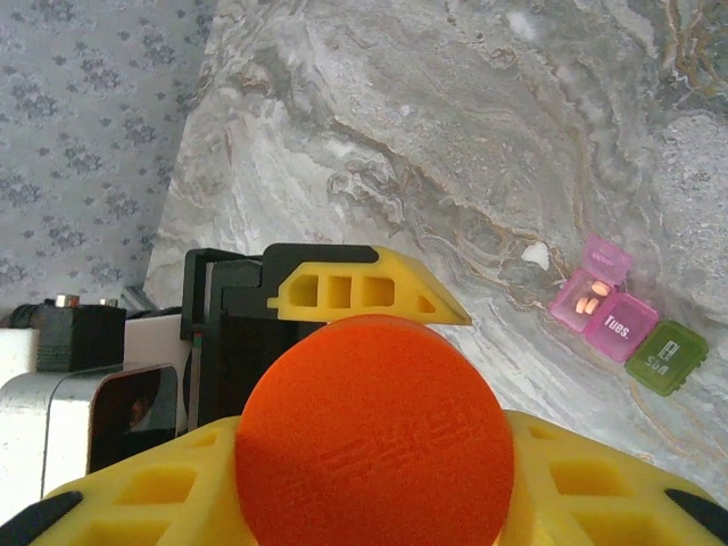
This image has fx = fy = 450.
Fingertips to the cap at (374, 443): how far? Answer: About 2.4 cm from the cap at (374, 443).
